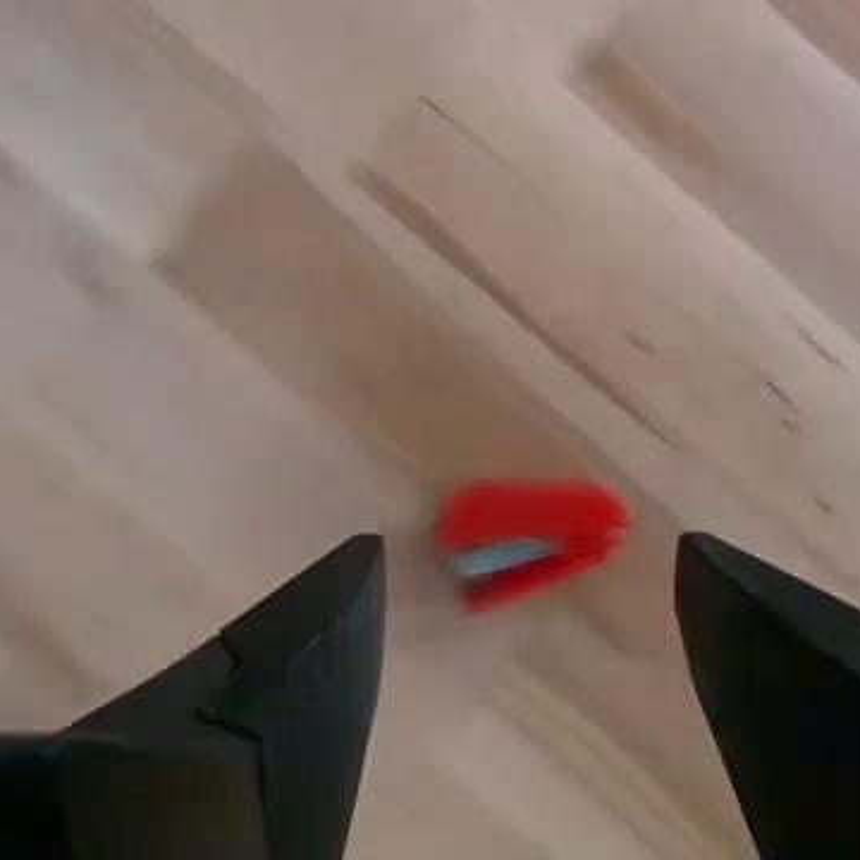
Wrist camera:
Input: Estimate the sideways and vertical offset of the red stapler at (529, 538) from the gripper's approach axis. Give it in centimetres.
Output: 0.2 cm to the right, then 2.1 cm down
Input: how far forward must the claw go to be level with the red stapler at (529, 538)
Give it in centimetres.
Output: 4.6 cm
